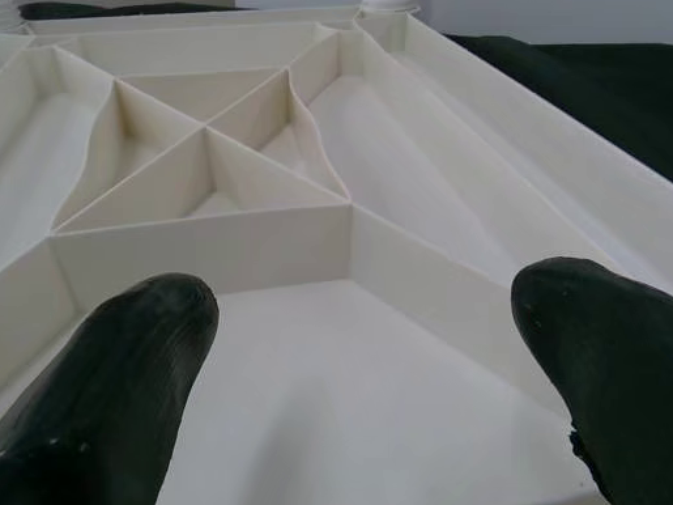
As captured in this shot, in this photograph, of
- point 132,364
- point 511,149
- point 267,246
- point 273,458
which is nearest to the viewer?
point 132,364

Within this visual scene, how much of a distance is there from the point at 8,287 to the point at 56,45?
0.715ft

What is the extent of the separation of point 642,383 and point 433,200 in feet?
0.532

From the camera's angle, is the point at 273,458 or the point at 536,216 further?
the point at 536,216

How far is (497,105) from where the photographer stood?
0.911 feet

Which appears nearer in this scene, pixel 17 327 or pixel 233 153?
pixel 17 327

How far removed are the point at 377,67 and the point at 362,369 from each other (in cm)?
22.5

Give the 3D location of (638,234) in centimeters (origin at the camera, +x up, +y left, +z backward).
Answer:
(0.6, -10.7, -19.0)

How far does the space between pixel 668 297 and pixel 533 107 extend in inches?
7.69

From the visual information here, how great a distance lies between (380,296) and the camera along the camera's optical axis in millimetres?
181

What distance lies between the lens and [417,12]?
418mm

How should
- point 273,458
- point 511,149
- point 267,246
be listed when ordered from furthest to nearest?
point 511,149 → point 267,246 → point 273,458

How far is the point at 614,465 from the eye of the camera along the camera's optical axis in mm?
76

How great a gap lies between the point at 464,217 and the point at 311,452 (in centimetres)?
12.3

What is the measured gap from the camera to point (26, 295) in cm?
15.1

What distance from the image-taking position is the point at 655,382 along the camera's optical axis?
0.068 m

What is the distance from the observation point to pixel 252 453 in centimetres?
12.6

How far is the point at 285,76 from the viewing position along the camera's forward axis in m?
0.262

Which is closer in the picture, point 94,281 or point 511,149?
point 94,281

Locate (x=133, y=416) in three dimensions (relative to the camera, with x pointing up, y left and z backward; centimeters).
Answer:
(-2.0, 2.5, -6.5)

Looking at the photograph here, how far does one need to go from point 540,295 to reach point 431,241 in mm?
114

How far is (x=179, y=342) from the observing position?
8.1 centimetres

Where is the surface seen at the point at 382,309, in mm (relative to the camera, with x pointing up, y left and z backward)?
(-19, -15, -177)
